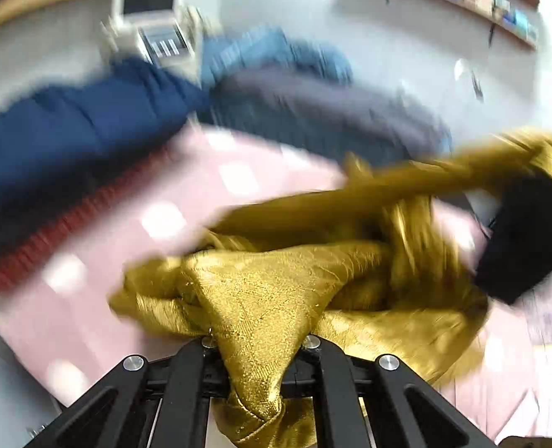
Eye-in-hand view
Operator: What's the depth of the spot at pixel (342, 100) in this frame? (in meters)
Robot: I'd say 1.07 meters.
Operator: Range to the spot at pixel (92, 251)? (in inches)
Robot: The camera is 14 inches from the spot at pixel (92, 251).
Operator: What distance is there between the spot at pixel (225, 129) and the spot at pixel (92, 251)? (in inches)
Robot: The distance is about 54 inches.
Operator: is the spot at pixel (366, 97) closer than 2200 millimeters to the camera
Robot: Yes.
